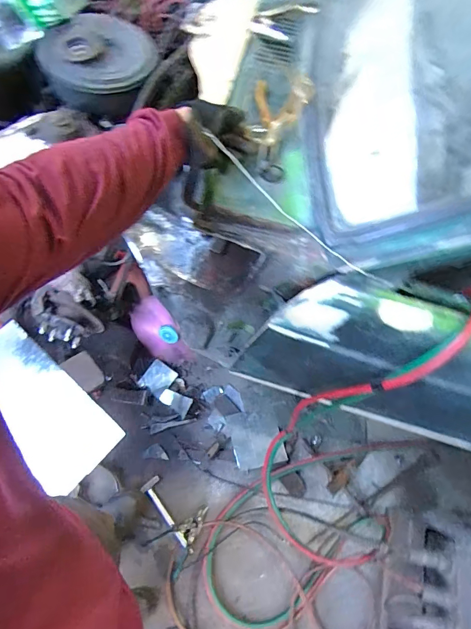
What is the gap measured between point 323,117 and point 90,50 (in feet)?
1.69

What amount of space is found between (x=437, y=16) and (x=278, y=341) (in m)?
0.62

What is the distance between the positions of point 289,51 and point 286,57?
1.1 cm

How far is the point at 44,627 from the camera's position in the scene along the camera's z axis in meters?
0.28

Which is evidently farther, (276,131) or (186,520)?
(186,520)

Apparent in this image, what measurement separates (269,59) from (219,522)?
4.645ft

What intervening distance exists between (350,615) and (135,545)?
2.545ft

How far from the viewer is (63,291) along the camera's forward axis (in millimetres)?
1108

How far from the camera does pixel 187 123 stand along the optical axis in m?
0.52

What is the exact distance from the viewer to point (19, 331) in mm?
1330

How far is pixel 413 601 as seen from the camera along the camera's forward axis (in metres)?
1.07

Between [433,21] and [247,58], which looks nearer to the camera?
[433,21]

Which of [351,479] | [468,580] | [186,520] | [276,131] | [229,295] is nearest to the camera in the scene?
[276,131]

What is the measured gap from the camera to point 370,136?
1.09 metres

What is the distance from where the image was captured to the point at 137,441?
145.4 cm

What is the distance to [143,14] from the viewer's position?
1.08m

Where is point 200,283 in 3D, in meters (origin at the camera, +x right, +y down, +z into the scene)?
(-0.071, -0.060, 0.729)

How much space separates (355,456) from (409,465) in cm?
22.8

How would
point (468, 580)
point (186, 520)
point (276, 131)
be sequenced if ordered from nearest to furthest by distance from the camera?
point (276, 131)
point (468, 580)
point (186, 520)

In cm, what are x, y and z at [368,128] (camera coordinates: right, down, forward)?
(37.2, -52.3, 108.1)

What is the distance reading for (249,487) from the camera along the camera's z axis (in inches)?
56.48

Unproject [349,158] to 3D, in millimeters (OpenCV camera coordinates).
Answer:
(336, -463, 1138)

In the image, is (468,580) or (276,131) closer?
(276,131)
